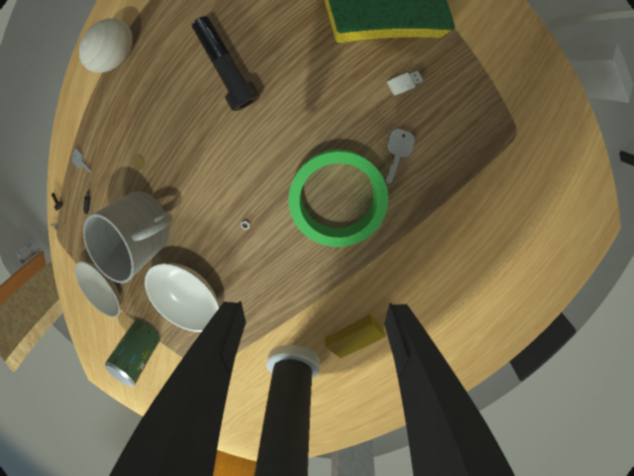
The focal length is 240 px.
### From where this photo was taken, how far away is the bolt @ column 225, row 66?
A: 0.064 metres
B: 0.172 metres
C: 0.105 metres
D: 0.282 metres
B

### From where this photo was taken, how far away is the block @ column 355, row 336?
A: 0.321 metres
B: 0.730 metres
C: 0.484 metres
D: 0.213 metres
A

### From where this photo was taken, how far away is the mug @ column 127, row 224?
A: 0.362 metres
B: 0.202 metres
B

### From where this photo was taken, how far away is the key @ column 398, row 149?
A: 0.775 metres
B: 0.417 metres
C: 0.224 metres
C

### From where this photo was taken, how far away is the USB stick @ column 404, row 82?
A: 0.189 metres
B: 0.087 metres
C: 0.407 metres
A

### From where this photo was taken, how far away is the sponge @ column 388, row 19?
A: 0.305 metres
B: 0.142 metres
B

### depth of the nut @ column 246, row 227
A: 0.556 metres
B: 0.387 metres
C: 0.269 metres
C

